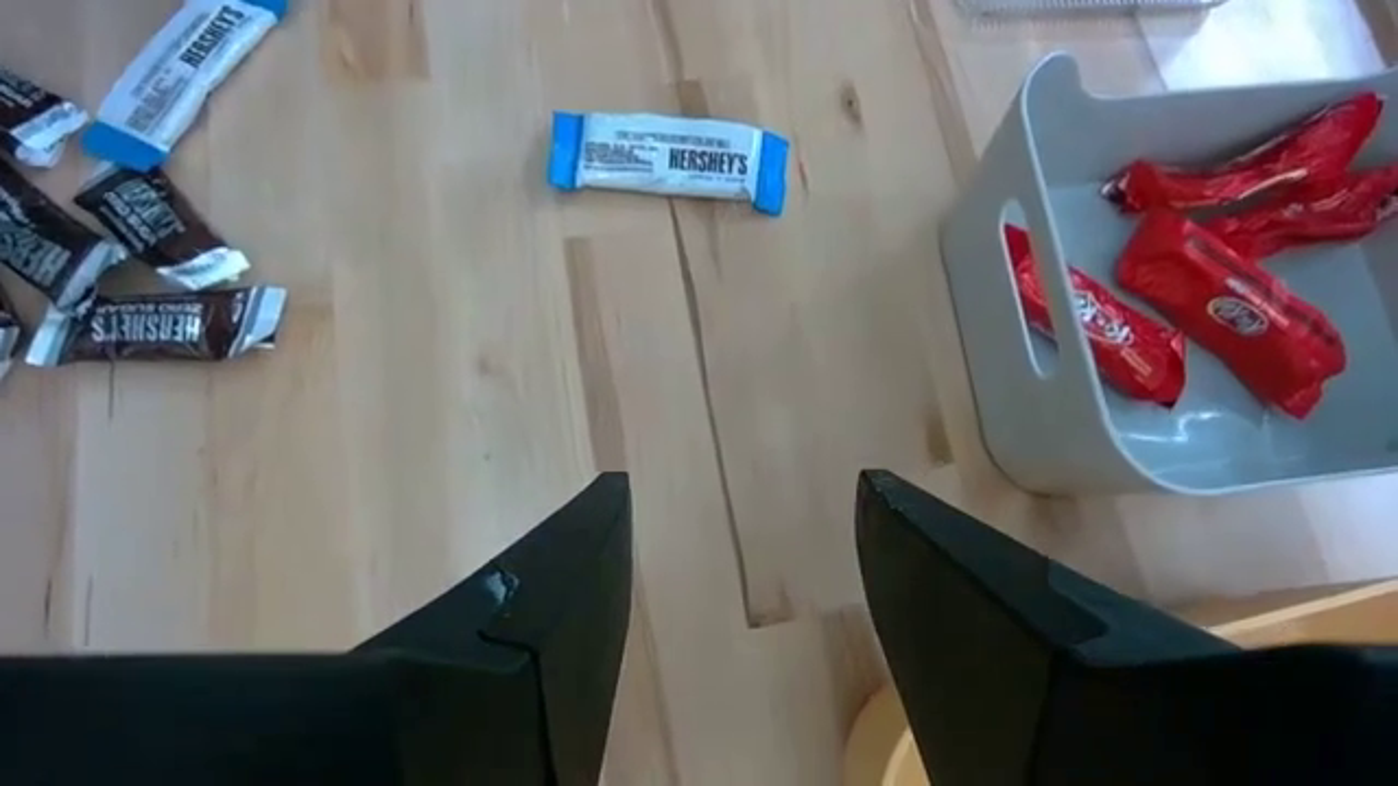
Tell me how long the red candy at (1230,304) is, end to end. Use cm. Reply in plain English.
The real-world length of the red candy at (1230,304) comes to approximately 8.5 cm.
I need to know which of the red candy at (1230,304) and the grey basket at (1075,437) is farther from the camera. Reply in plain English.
Seen from the camera, of the red candy at (1230,304) and the grey basket at (1075,437) the further one is the red candy.
